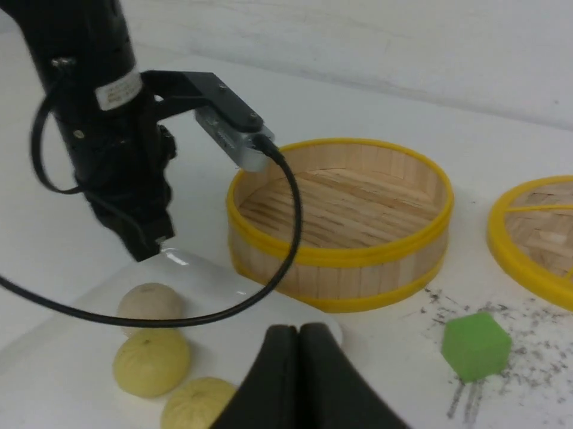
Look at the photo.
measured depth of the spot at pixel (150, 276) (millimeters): 481
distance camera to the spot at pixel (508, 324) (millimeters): 424
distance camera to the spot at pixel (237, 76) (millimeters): 895
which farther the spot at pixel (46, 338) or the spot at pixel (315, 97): spot at pixel (315, 97)
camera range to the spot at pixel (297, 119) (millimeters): 743
